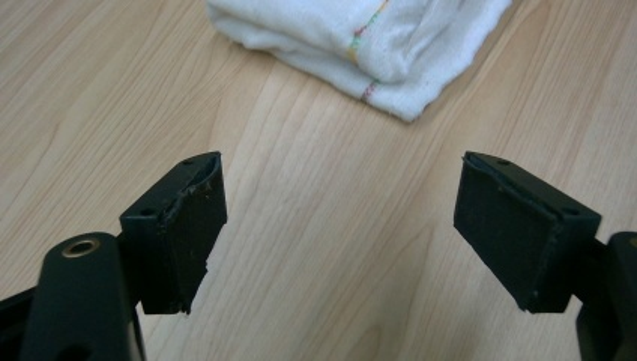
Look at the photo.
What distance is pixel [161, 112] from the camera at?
Close to 0.197 meters.

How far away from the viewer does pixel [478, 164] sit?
It's 0.090 meters away.

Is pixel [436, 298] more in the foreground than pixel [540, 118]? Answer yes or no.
Yes

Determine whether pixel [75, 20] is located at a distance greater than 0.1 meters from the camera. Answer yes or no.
Yes

